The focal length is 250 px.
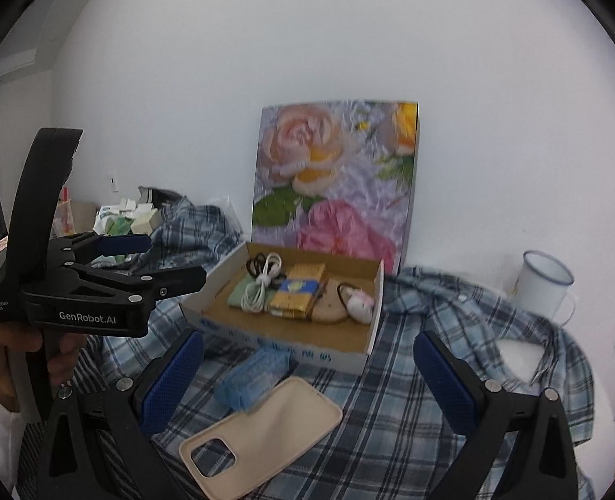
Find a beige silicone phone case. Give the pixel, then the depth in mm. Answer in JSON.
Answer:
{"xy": [267, 430], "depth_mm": 177}

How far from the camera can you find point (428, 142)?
1.170 feet

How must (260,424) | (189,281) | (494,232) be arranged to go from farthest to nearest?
(494,232), (260,424), (189,281)

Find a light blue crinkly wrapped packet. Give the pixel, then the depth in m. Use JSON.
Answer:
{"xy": [254, 377], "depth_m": 0.206}

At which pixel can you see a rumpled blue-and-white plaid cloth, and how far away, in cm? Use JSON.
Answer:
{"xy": [393, 398], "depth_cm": 21.2}

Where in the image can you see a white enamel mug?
[545, 286]

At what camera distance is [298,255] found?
41.5 centimetres

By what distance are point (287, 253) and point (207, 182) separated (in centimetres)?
34.6

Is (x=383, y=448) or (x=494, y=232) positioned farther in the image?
(x=494, y=232)

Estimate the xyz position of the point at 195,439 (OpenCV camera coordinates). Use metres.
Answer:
(-0.102, 0.172, 0.162)

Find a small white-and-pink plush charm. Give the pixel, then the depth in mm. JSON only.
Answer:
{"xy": [361, 303], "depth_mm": 299}

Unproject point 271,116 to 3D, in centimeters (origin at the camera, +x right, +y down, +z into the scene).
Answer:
(-7.1, -26.6, 44.2)

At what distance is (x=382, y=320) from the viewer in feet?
1.065

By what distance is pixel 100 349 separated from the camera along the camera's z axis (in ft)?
0.779

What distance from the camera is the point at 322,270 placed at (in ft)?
1.139

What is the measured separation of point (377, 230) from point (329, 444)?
313 millimetres

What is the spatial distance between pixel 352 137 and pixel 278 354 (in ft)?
1.118

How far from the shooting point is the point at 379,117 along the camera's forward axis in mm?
351

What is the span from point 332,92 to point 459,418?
1.561ft

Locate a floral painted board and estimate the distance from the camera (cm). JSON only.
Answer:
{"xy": [335, 178], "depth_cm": 40.6}

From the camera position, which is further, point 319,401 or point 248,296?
point 248,296

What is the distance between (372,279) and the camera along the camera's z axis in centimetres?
39.0

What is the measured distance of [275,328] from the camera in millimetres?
308
